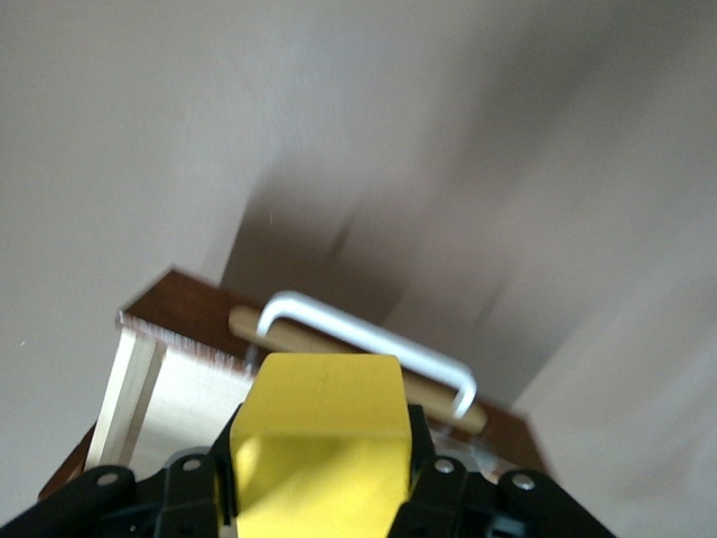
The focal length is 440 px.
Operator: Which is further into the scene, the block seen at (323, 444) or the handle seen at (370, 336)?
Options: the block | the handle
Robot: the handle
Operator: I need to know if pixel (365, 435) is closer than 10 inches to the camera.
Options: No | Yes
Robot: Yes
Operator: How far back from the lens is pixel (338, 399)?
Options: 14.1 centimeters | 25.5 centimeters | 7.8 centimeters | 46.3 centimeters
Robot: 14.1 centimeters
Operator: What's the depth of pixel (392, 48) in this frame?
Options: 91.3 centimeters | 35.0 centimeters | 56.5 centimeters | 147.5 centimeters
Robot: 35.0 centimeters
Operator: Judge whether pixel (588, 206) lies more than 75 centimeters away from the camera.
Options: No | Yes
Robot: No
